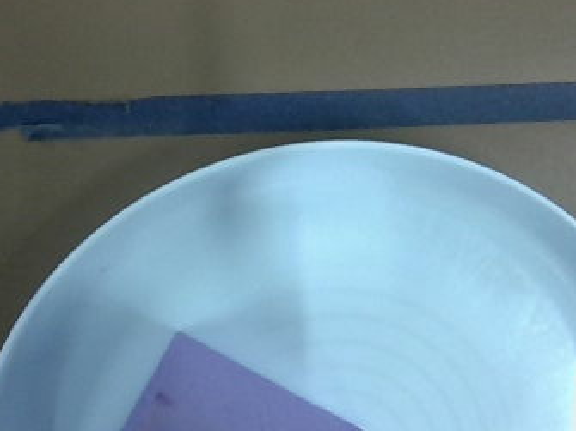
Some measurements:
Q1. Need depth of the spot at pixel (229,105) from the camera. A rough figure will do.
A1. Maybe 213 millimeters.

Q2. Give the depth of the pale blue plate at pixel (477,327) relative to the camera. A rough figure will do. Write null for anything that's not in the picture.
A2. Around 225 millimeters.

